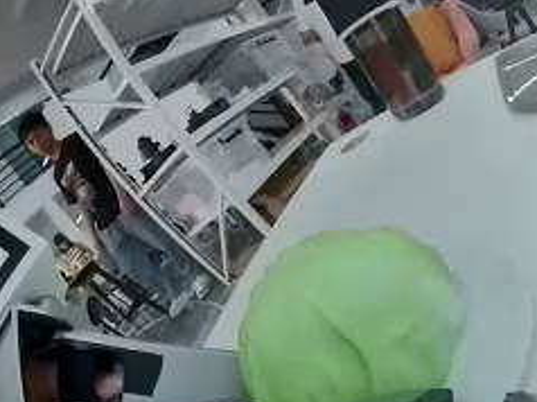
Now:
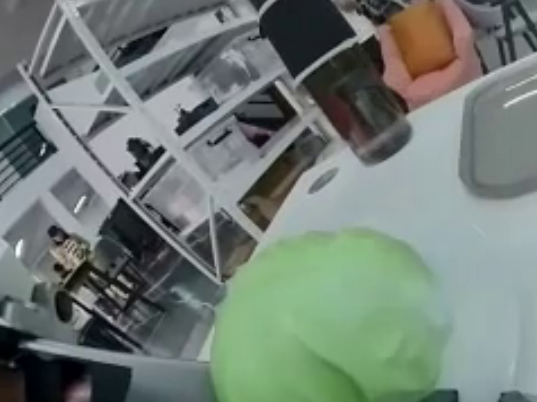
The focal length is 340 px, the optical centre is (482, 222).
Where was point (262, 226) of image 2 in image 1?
[271, 223]
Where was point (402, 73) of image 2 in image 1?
hidden
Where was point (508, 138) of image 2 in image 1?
out of view
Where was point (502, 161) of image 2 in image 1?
out of view
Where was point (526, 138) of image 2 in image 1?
out of view
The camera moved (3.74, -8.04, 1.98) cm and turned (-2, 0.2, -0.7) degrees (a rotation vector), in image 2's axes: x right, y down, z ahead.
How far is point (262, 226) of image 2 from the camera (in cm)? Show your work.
Same point in image 1: (271, 223)
Lens distortion: too large to triangulate
Depth by eye ≈ 190.9 cm
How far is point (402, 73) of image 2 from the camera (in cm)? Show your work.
Same point in image 1: hidden, so can't triangulate
Depth by eye ≈ 210.8 cm
